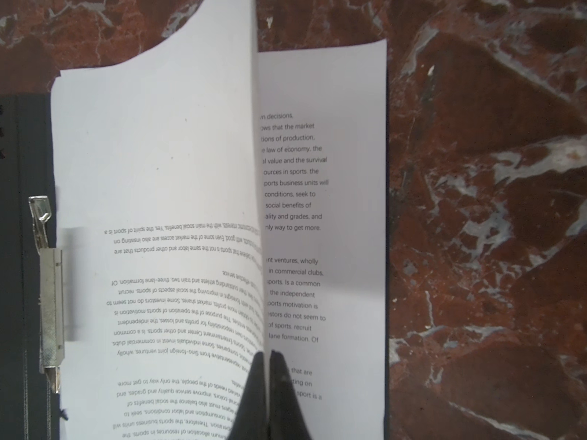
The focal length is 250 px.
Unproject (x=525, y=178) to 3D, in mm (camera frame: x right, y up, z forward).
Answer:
(130, 22, 157)

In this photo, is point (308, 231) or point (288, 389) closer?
point (288, 389)

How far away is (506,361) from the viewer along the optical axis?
0.158m

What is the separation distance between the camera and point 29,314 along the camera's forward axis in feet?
0.521

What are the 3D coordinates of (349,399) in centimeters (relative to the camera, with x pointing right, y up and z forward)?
(3.3, -10.2, 15.5)

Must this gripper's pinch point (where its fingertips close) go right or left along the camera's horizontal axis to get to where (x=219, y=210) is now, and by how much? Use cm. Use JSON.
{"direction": "left", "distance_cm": 3.5}

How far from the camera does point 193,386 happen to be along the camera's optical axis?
0.508 ft

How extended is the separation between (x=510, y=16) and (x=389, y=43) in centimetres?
6.5

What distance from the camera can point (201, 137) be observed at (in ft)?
0.503

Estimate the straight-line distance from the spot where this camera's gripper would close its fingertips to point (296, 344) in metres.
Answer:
0.067

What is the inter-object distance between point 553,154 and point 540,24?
6.8 cm

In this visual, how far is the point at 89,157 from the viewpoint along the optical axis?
15.3 centimetres

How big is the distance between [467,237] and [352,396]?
11.2 centimetres

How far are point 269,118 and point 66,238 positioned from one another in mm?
156

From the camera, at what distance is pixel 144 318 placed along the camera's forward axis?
0.153 metres

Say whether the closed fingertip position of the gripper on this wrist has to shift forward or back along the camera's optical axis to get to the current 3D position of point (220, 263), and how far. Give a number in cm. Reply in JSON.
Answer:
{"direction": "forward", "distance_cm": 6.0}

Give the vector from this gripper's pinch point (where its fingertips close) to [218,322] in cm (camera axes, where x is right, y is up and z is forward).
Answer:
(-3.6, -1.1, 6.1)

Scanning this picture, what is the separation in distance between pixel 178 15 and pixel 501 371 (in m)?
0.286

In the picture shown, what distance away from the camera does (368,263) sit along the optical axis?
0.153 metres

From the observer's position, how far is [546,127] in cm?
15.7

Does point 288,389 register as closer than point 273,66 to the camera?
Yes

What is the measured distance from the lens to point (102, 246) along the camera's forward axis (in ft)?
0.501

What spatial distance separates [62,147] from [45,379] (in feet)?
0.518

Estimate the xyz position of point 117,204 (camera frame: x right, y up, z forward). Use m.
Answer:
(-0.118, 0.009, 0.153)
